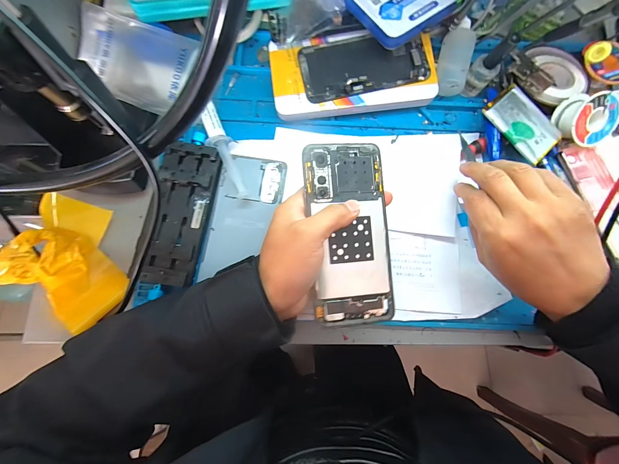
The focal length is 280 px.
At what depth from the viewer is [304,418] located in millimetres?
385

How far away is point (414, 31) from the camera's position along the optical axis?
290mm

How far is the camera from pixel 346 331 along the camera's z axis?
0.287 m

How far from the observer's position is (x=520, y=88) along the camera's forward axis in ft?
1.019

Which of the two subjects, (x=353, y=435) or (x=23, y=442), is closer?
(x=23, y=442)

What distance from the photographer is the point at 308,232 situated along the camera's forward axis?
20.5cm

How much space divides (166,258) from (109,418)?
0.134 meters

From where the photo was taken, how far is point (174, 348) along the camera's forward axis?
20.9 cm

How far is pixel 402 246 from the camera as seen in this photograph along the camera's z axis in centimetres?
30.1

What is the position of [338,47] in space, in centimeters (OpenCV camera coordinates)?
(3.4, -21.3, 31.9)

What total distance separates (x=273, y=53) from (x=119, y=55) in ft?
0.572

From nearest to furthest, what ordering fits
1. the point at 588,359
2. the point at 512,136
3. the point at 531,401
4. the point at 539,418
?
the point at 588,359, the point at 512,136, the point at 539,418, the point at 531,401

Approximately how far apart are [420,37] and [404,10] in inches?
1.79

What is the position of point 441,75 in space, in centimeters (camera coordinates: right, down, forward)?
(15.4, -18.2, 32.1)

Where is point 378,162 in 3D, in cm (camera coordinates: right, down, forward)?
(6.4, -6.4, 25.5)

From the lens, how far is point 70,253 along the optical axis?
10.47 inches

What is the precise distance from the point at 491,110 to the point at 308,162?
216 mm

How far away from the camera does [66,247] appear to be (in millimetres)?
262

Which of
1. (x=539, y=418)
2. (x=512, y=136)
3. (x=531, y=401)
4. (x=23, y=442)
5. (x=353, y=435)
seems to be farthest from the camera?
(x=531, y=401)

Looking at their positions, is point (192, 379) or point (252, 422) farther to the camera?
point (252, 422)

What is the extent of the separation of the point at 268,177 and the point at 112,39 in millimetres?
236

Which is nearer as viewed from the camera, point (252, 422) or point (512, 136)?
point (252, 422)

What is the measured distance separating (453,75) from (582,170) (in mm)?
179
